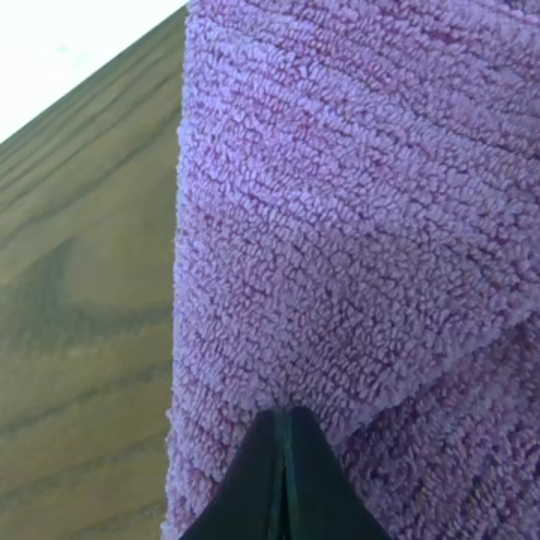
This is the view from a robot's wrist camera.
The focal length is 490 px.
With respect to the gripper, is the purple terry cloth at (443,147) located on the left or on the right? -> right
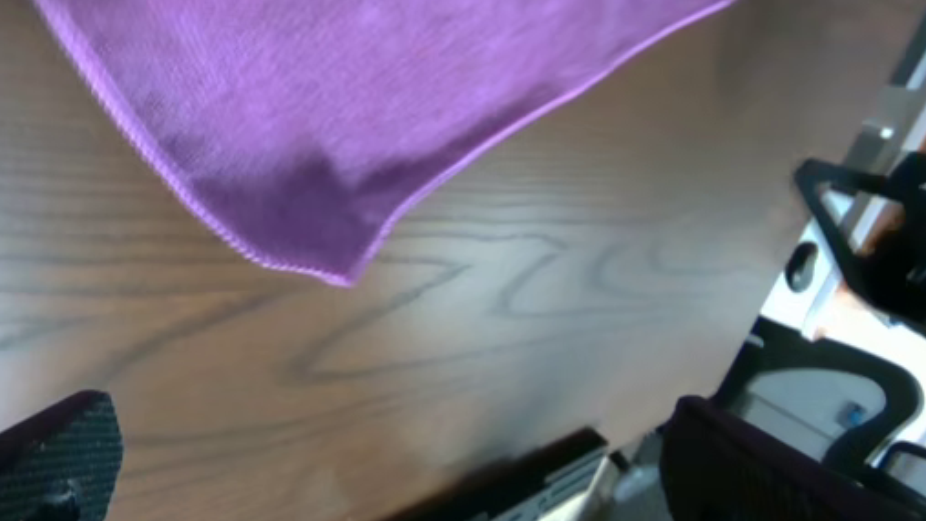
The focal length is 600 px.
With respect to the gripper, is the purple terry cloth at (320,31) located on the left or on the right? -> left
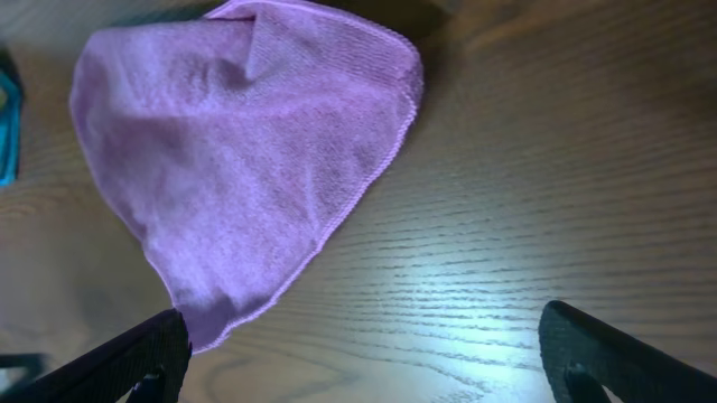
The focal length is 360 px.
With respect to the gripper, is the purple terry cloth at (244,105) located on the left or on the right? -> left
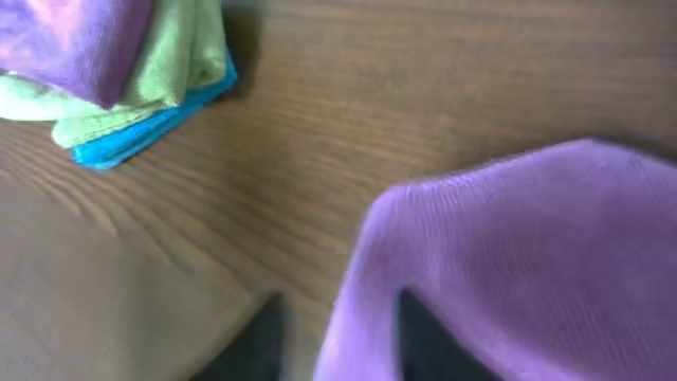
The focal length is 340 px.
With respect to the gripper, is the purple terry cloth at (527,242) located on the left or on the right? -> right
